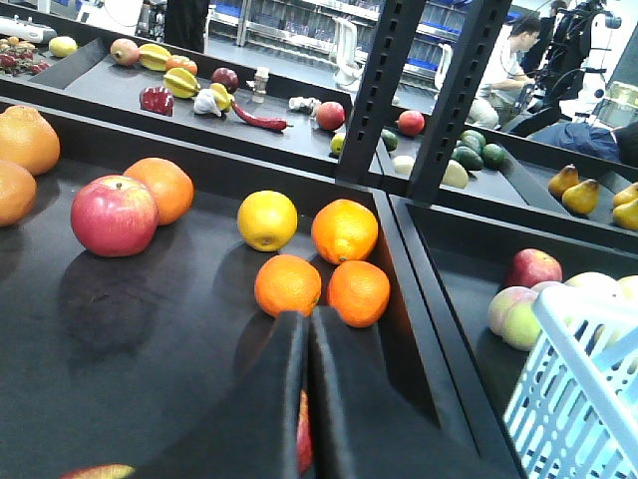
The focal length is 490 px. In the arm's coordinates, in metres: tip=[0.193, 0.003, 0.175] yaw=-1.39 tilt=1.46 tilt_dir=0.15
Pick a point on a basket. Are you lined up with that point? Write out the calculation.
Basket: at (570, 421)
Where the gripper would land if lowered straight down: below the picture
Offset right in the picture ~ 0.253 m
Offset up in the picture ~ 0.159 m
Picture right, in the arm's axes = (cos(yaw), sin(yaw)) = (cos(-1.39), sin(-1.39)) = (0.180, -0.984)
Picture up, in the arm's axes = (-sin(yaw), cos(yaw)) = (0.984, 0.180)
Move = offset right * picture right + offset up * picture up = 0.253 * (0.180, -0.984) + 0.159 * (0.984, 0.180) = (0.202, -0.220) m
New position = tip + move = (0.193, 0.003) + (0.202, -0.220) = (0.395, -0.217) m
Distance to move = sqrt(0.202**2 + (-0.220)**2) = 0.299 m
Lined up (within 0.02 m)? 0.299 >= 0.02, so no
